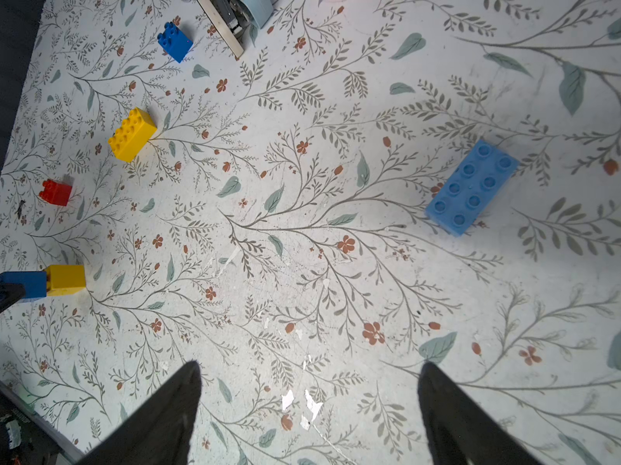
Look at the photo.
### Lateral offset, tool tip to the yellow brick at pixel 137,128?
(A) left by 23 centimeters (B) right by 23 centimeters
(A)

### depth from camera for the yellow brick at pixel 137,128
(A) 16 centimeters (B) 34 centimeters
(B)

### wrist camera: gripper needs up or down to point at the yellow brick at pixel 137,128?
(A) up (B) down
(A)

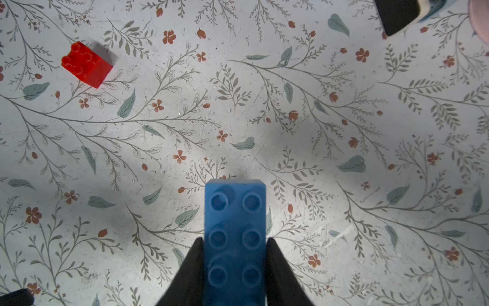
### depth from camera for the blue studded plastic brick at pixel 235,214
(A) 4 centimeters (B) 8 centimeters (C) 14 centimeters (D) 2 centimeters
(B)

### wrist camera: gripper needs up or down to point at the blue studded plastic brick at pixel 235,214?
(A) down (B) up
(B)

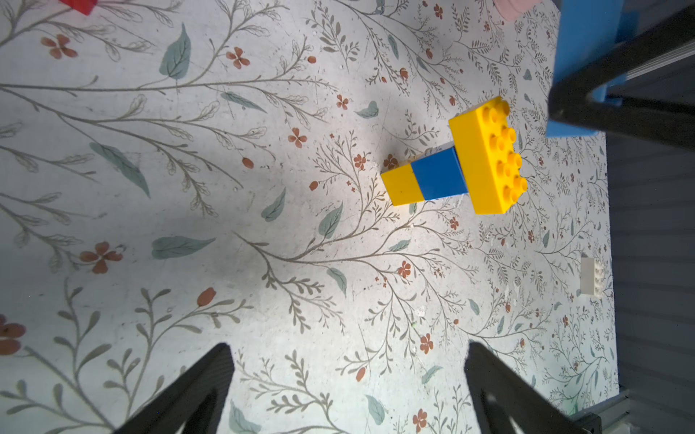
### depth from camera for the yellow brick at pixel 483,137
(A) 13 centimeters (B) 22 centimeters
(A)

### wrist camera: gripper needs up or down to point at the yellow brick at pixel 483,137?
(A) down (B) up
(B)

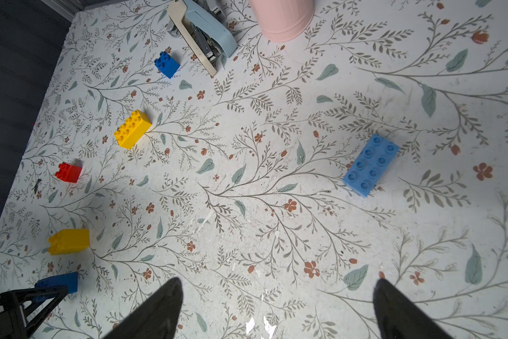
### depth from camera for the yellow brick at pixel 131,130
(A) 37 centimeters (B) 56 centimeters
(A)

